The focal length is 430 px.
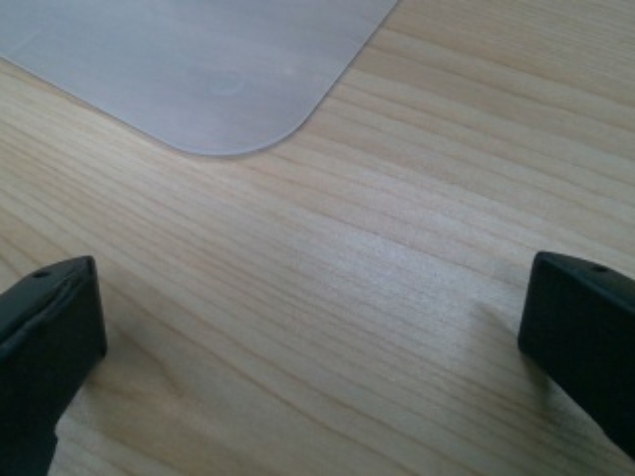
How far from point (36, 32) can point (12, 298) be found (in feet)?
0.395

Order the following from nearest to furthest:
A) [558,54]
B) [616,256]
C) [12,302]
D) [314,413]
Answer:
[12,302] < [314,413] < [616,256] < [558,54]

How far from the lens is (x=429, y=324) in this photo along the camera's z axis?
10.6 cm

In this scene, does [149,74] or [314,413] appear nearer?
[314,413]

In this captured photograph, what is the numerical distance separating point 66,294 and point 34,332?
10 mm

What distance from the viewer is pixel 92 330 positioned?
7.6 centimetres

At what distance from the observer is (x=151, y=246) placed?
108 mm

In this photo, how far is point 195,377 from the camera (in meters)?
0.096

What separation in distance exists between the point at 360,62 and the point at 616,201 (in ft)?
0.276

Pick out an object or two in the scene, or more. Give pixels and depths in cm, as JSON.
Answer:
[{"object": "bin", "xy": [183, 60], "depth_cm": 13.7}]

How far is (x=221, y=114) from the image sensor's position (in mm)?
128

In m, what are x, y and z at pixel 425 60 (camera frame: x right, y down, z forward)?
(0.035, -0.058, 0.144)

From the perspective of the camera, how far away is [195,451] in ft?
0.294

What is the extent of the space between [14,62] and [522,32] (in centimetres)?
17.1

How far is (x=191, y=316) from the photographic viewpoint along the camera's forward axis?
0.102 meters

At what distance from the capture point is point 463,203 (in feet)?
0.399

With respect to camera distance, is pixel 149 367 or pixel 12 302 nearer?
pixel 12 302

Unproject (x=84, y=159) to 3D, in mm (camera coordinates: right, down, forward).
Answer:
(-67, -23, 118)
